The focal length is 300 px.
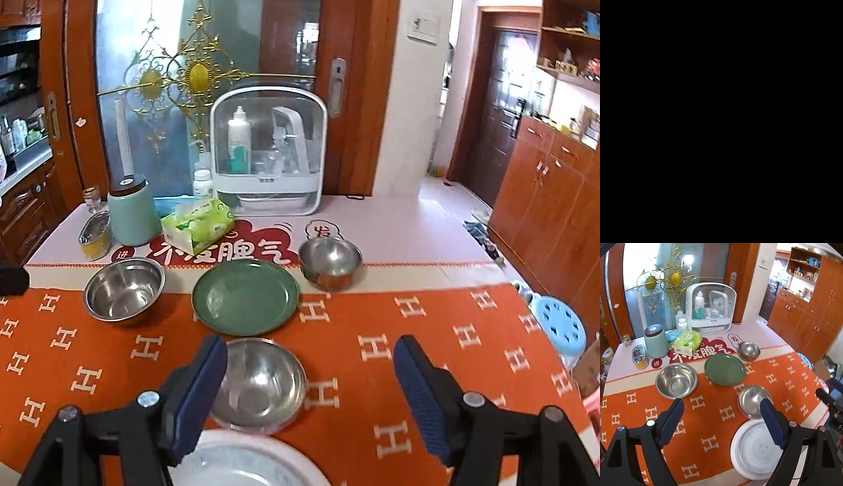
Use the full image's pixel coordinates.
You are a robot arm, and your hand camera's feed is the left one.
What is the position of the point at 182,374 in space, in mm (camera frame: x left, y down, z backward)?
(40, 44, -88)

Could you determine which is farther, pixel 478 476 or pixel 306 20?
pixel 306 20

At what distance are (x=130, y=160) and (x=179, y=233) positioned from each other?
0.305 m

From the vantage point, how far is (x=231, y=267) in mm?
535

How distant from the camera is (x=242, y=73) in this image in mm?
664

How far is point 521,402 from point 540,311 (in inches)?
31.04

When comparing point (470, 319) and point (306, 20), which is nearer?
point (470, 319)

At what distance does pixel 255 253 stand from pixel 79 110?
66.9cm

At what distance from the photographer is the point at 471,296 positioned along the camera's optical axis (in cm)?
52.2

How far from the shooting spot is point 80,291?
18.49 inches

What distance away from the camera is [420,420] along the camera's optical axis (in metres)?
0.076

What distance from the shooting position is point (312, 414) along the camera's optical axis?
0.333 meters

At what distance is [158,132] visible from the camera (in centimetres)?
74.0

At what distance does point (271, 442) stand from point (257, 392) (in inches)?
2.54

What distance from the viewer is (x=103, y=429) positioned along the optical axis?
59mm

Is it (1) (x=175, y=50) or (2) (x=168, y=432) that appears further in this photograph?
(1) (x=175, y=50)

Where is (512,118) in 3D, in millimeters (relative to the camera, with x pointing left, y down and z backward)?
(-2017, -1237, -2175)
